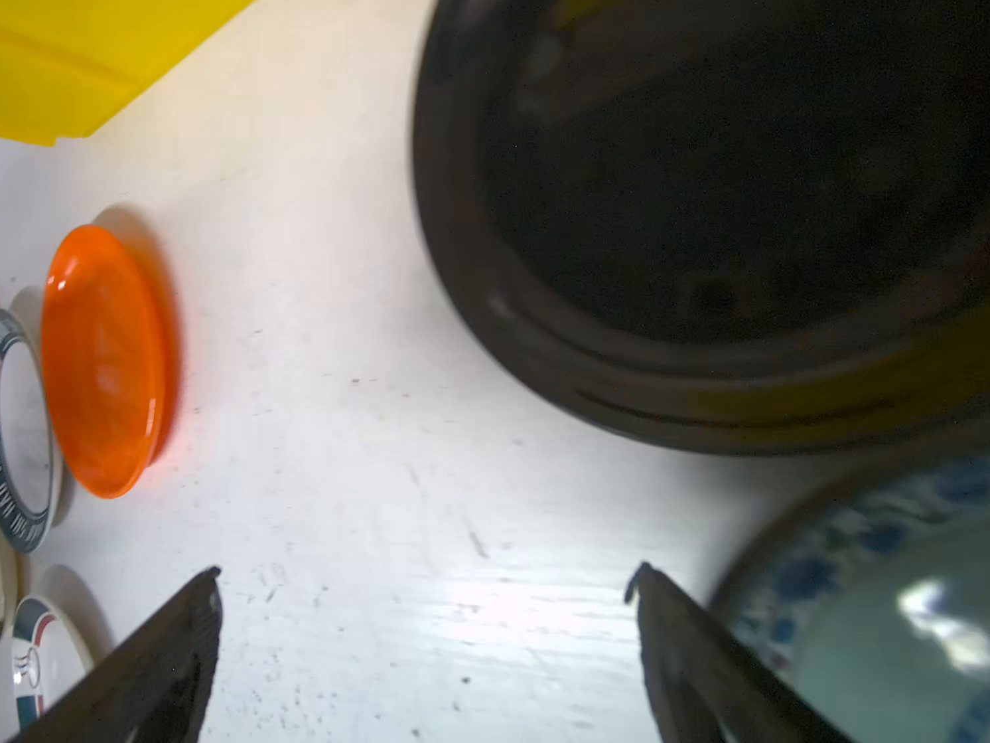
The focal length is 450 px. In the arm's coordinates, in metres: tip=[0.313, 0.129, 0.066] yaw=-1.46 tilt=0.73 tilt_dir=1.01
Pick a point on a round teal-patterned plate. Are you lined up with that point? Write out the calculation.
Round teal-patterned plate: pixel (899, 597)
Going straight down, the gripper lands at: (532, 507)
Offset right in the image ≈ 0.081 m
Offset up in the image ≈ -0.001 m
Image right, in the arm's axes = (cos(yaw), sin(yaw)) = (cos(-1.46), sin(-1.46)) = (0.111, -0.994)
Image up, in the arm's axes = (-sin(yaw), cos(yaw)) = (0.994, 0.111)
Move = offset right * image right + offset up * image up = 0.081 * (0.111, -0.994) + (-0.001) * (0.994, 0.111) = (0.008, -0.081) m
Target = tip + move = (0.313, 0.129) + (0.008, -0.081) = (0.321, 0.048) m
Length of the move = sqrt(0.008^2 + (-0.081)^2) = 0.081 m
Lined up (within 0.02 m)? 0.081 >= 0.02, so no
